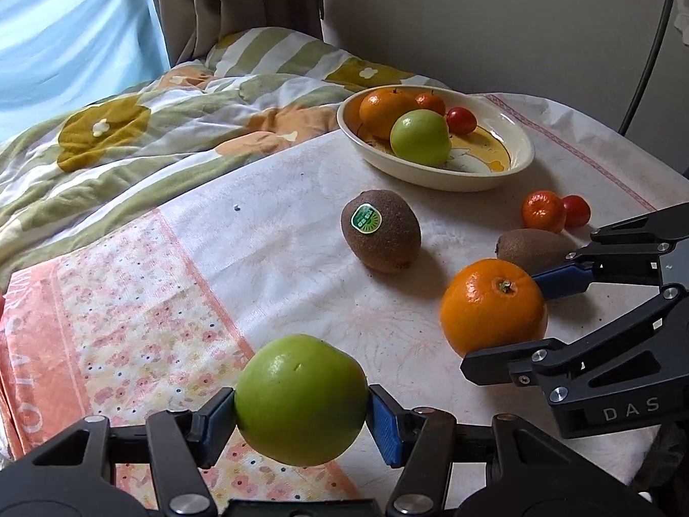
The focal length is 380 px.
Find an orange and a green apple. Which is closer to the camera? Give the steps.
Orange: at (491, 307), depth ≈ 15.9 cm
Green apple: at (301, 399), depth ≈ 12.3 cm
Comparison: 12.3 < 15.9
Closer to the camera: green apple
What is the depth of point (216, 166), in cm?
62.4
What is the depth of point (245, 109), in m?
0.743
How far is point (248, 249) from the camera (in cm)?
27.4
